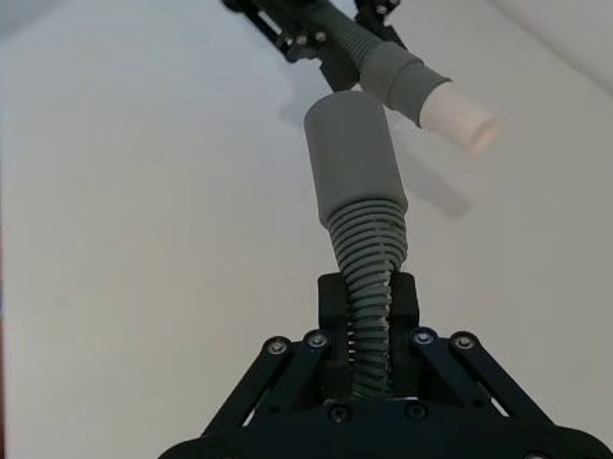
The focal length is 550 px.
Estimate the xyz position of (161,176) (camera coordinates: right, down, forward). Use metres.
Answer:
(-0.094, -0.035, 0.362)

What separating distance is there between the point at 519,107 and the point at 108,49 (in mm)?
355

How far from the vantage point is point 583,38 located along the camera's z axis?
0.511 meters

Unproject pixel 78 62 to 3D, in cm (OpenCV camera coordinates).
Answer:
(-18.4, -13.5, 45.1)

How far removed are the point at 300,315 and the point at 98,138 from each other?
0.660ft

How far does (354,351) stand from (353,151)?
0.063 metres

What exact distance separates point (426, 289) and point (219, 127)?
19.0 cm

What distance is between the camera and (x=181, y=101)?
41.9cm

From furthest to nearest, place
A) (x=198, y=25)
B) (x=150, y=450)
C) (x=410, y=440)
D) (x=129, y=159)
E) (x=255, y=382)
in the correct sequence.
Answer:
(x=198, y=25)
(x=129, y=159)
(x=150, y=450)
(x=255, y=382)
(x=410, y=440)

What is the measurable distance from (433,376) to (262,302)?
0.545 feet

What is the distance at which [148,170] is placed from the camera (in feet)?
1.196

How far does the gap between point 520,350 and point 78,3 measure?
49.2 cm

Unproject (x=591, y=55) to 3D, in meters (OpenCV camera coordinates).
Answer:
(0.277, -0.169, 0.507)

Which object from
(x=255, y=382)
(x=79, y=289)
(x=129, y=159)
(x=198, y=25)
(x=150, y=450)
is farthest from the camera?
(x=198, y=25)

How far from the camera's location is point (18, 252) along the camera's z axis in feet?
1.032

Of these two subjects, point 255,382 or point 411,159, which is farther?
point 411,159

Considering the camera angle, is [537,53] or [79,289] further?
[537,53]

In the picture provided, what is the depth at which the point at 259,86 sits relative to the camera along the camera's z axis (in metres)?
0.437

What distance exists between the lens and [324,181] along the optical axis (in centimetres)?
17.6

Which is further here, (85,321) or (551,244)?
(551,244)

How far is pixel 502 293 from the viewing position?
0.324m

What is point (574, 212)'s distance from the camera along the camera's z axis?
0.381 m

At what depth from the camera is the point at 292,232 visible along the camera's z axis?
1.101 ft
